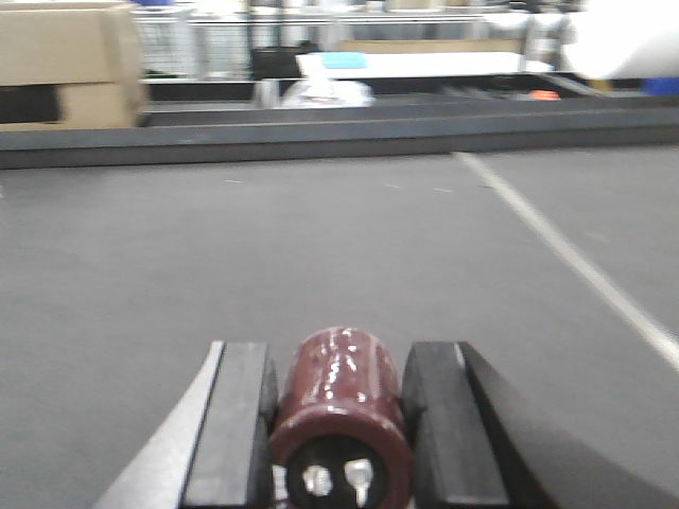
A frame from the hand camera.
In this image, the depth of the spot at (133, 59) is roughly 1454 mm.
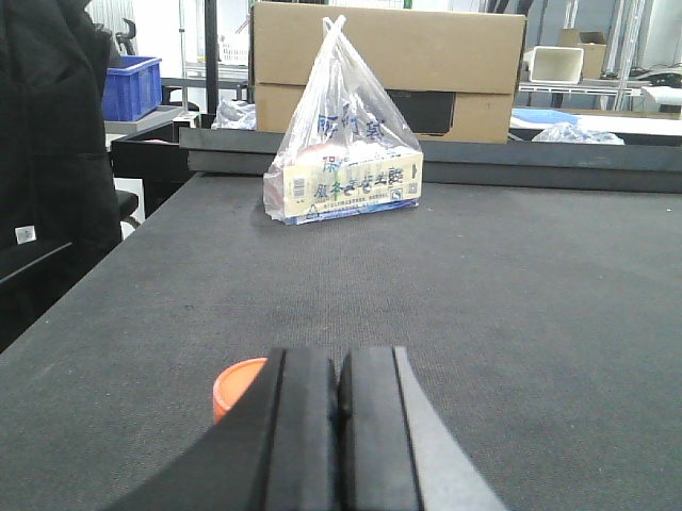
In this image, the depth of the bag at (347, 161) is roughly 708 mm.
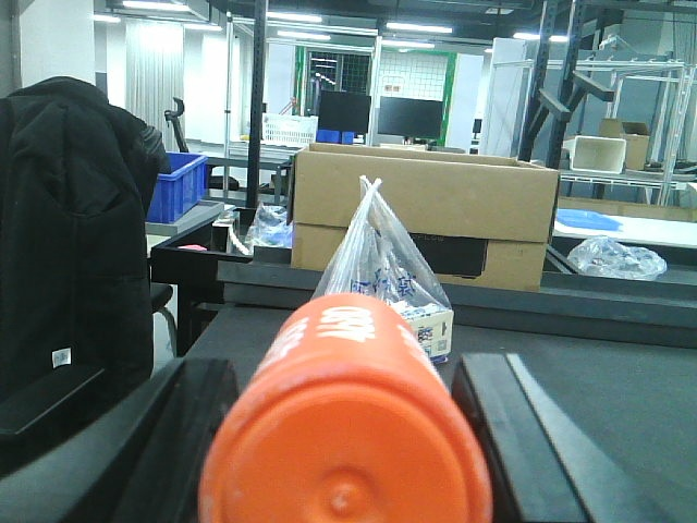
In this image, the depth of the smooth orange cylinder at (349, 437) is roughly 79 mm.
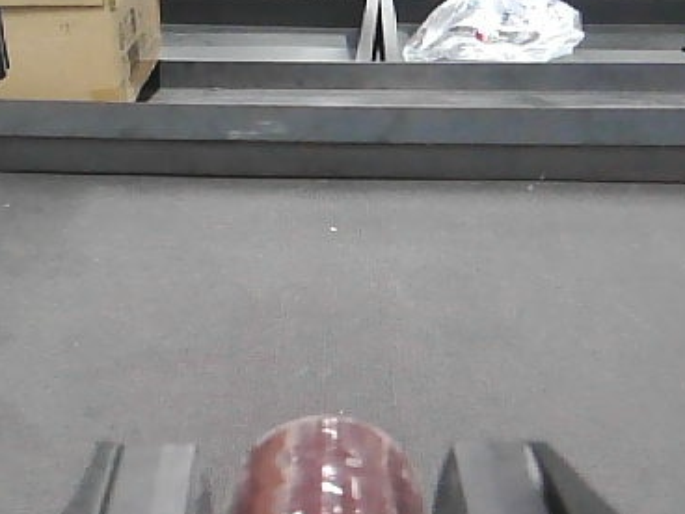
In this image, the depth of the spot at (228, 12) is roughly 1644 mm.
